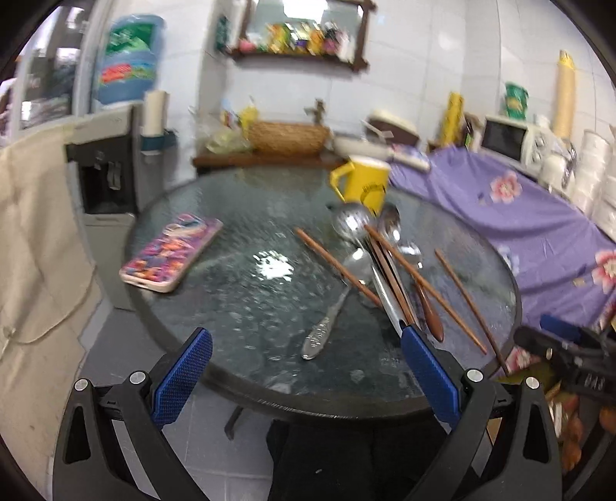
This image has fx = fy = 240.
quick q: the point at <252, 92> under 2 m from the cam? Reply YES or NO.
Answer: YES.
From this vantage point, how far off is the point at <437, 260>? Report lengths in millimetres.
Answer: I'd estimate 345 mm.
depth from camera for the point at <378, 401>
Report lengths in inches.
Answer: About 5.9 in.
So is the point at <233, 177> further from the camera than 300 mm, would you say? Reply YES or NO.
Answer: YES.
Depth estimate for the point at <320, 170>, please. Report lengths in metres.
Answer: Approximately 0.764 m.
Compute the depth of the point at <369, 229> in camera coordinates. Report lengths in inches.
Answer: Around 13.2 in.
